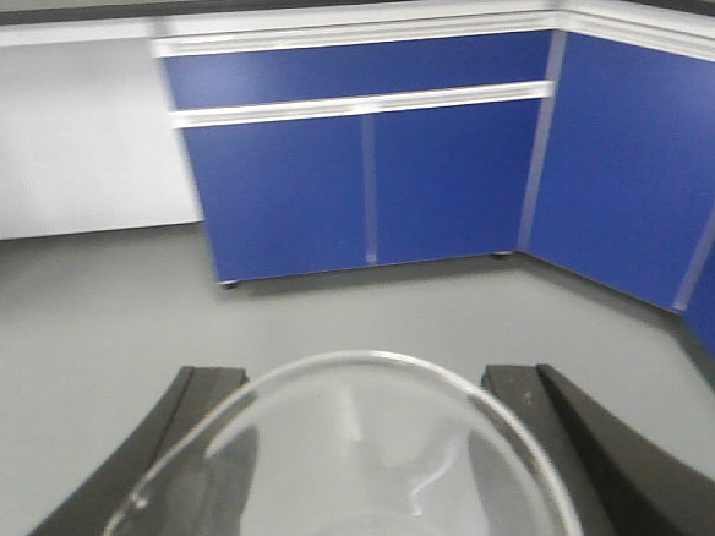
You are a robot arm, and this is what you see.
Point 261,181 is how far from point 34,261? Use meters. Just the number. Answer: 0.81
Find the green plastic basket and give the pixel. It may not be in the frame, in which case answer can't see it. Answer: can't see it
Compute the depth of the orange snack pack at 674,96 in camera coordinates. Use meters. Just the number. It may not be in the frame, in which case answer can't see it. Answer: can't see it
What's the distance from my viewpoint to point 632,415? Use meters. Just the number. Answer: 1.27
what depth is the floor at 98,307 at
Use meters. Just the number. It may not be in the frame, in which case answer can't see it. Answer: 1.58
